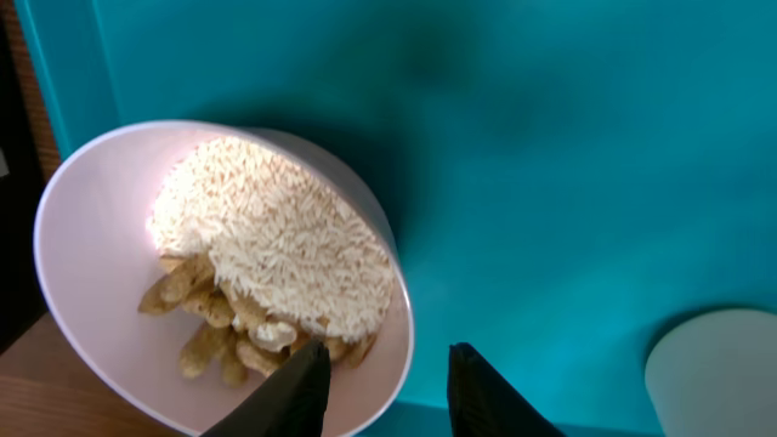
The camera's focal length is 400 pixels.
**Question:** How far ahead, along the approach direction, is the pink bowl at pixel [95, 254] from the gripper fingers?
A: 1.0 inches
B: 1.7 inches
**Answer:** B

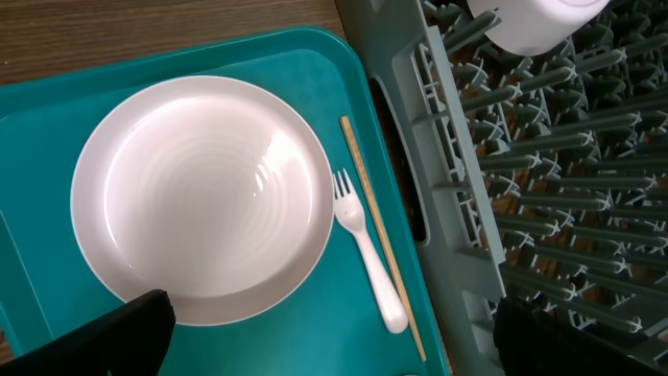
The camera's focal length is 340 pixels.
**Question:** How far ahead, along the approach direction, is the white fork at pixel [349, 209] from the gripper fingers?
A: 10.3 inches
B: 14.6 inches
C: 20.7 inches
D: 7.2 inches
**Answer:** D

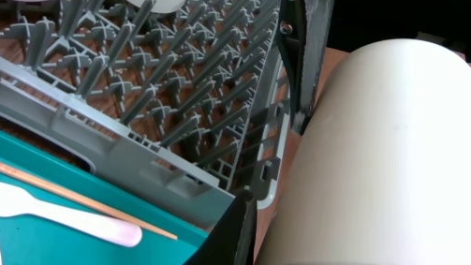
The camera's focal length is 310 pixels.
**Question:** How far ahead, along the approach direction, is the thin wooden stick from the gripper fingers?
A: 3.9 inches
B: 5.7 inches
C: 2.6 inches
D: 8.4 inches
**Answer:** B

